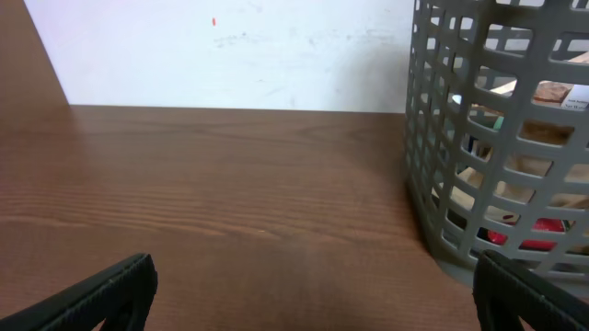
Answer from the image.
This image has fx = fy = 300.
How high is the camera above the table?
Approx. 23.9 cm
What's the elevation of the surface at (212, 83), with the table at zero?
Approx. 5.1 cm
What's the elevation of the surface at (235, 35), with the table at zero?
Approx. 14.1 cm
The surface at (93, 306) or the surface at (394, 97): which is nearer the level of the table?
The surface at (394, 97)
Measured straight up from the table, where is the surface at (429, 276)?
Approx. 0.0 cm
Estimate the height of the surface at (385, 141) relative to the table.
Approx. 0.0 cm
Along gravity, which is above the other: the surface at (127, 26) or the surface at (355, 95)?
The surface at (127, 26)
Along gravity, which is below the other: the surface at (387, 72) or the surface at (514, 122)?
The surface at (387, 72)
